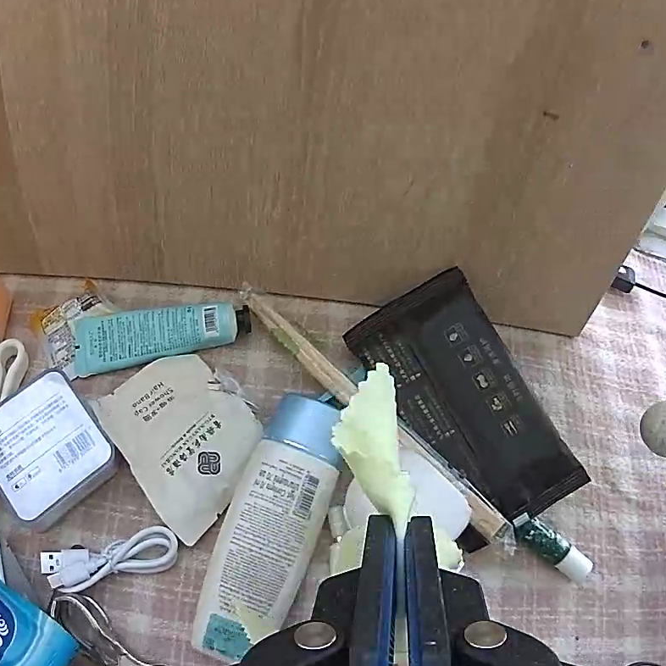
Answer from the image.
If this photo were printed on thin paper and viewed through the back against a light, would the black pouch appear to the left or right of the white lotion bottle seen at (271, 528)?
left
A person stands opposite the camera, facing it. Is 'reach left from the white lotion bottle seen at (271, 528)' the right advice for getting the black pouch?
yes
